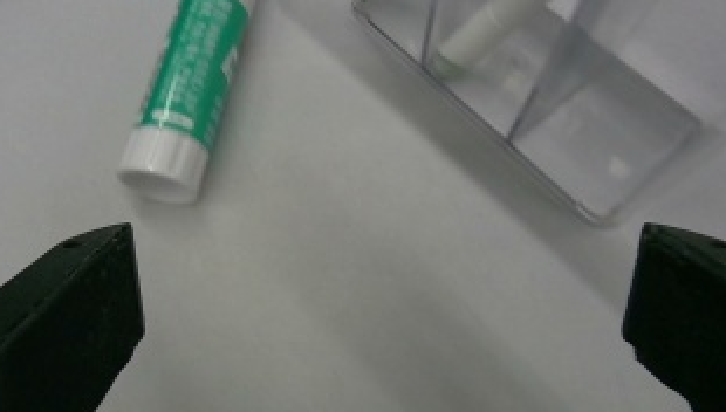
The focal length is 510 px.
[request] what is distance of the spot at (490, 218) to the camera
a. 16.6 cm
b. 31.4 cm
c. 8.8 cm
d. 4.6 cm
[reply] a
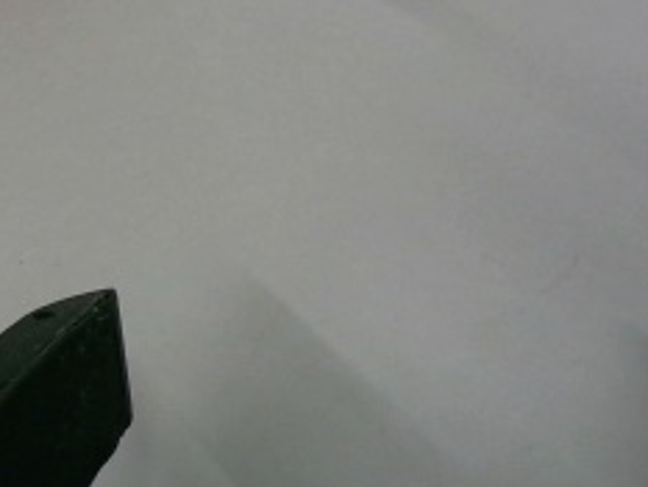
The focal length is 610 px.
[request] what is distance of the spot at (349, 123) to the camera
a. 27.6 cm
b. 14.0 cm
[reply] b
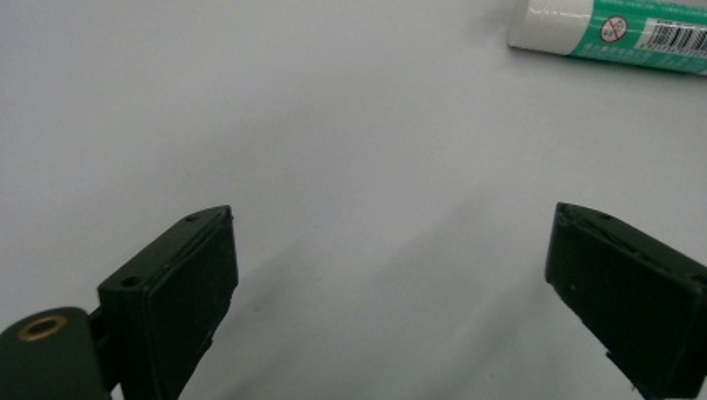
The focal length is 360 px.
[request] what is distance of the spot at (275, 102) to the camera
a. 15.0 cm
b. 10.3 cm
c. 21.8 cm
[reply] a
